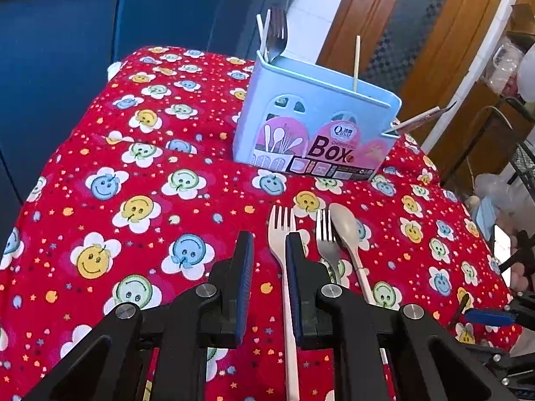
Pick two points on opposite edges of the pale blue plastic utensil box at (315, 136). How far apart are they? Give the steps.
Actual span ≈ 12.7 cm
Opposite edges: (306, 174), (333, 70)
Span in pixels = √((333 − 306)² + (174 − 70)²) = 107 px
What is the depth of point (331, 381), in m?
0.138
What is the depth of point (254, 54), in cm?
142.1
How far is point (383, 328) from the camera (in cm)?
6.4
